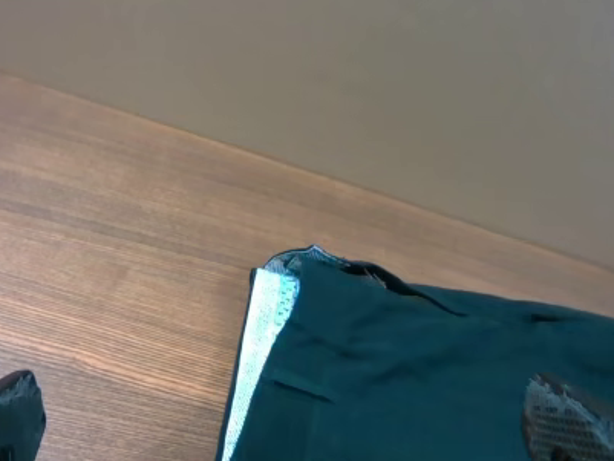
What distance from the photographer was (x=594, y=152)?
0.592 metres

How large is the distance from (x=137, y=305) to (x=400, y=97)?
14.69 inches

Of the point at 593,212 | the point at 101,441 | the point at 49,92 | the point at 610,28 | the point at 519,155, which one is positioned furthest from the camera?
the point at 593,212

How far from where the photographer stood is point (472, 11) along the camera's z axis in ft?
1.649

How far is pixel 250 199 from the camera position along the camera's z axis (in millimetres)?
511

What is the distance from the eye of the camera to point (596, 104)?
557 millimetres

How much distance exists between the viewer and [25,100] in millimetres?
520

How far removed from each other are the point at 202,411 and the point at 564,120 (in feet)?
1.661

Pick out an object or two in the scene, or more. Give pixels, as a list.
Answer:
- white strip [262, 343]

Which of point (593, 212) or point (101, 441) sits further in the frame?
point (593, 212)

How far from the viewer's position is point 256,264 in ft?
1.390

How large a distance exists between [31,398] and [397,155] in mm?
550

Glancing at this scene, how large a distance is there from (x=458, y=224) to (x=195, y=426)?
0.463m

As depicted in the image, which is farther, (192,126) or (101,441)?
(192,126)

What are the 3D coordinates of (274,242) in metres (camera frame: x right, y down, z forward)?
(-0.030, 0.011, 0.461)

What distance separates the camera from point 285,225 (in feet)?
1.612

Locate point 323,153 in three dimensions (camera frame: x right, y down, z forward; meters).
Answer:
(0.020, -0.093, 0.605)

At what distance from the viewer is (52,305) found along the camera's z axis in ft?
1.013
